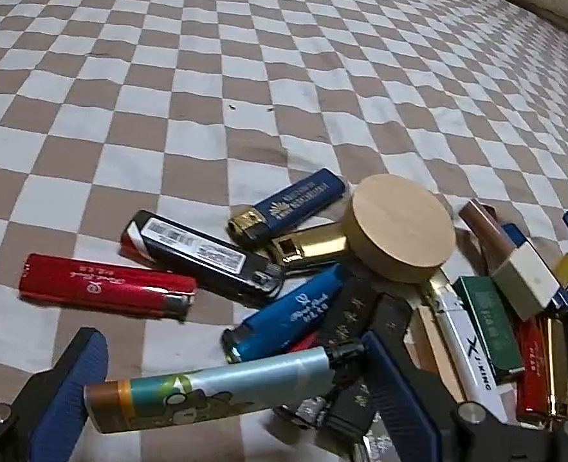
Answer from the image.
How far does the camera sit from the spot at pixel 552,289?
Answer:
Around 20.6 centimetres.
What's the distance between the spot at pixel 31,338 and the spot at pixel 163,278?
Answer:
~6.5 centimetres
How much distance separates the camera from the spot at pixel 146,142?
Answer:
The depth is 23.8 centimetres.
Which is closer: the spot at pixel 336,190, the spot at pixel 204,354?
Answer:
The spot at pixel 204,354, by the look of it.
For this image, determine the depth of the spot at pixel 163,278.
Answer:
It's 16.9 centimetres away.
